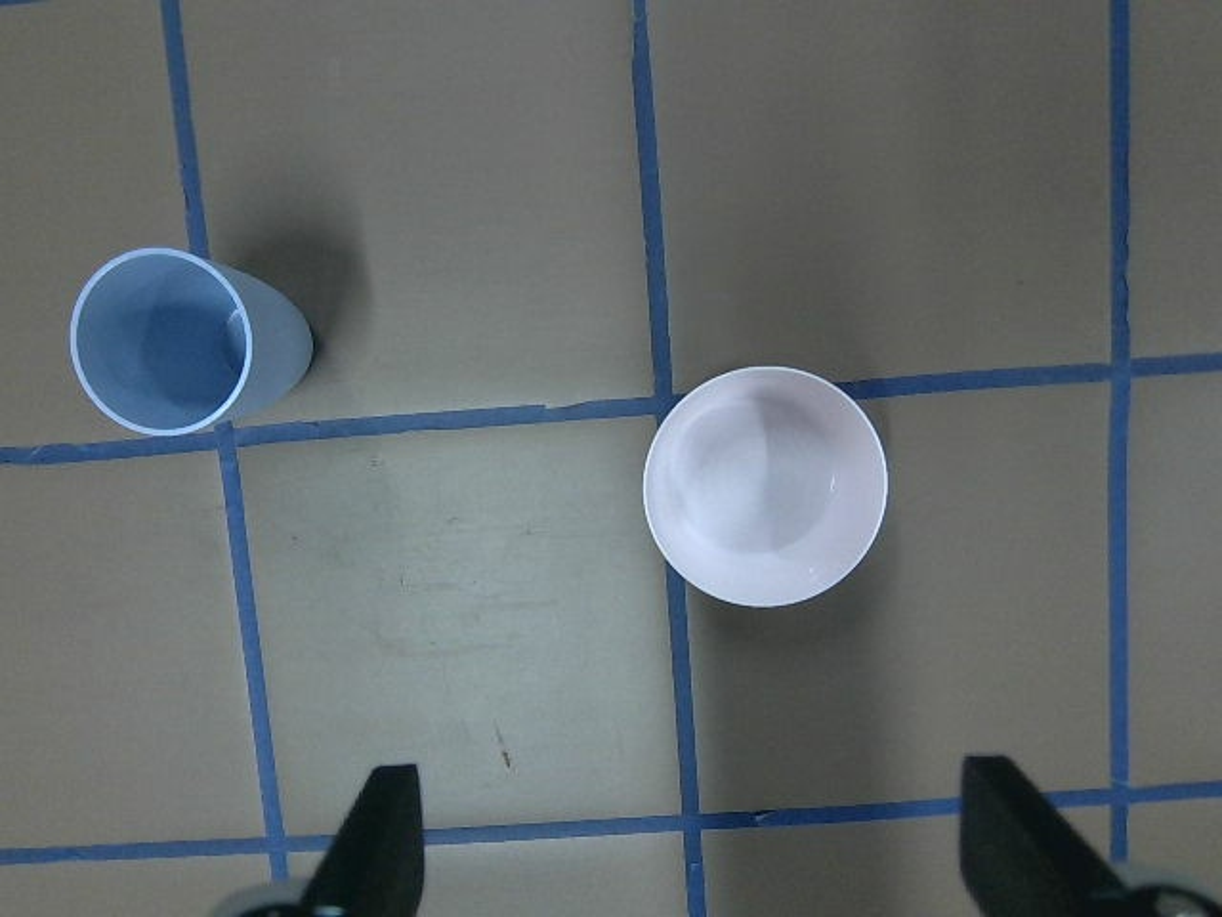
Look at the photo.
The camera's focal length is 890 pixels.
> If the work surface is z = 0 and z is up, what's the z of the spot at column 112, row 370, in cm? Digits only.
8.3
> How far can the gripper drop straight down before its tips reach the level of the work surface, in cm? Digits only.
32.3
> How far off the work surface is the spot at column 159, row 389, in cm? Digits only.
5.8
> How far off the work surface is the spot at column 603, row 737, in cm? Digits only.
0.0
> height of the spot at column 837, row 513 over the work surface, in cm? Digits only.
1.6
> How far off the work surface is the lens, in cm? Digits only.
47.5
